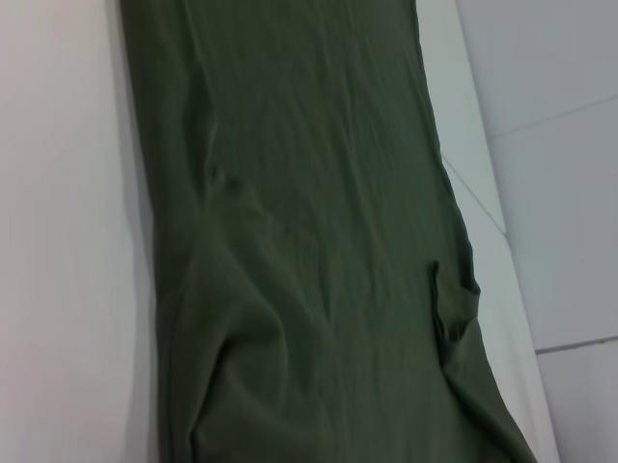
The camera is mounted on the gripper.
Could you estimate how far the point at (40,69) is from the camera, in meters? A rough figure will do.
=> About 0.20 meters from the camera.
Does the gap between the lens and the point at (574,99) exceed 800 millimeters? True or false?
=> True.
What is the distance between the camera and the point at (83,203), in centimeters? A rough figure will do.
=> 20 centimeters, roughly.
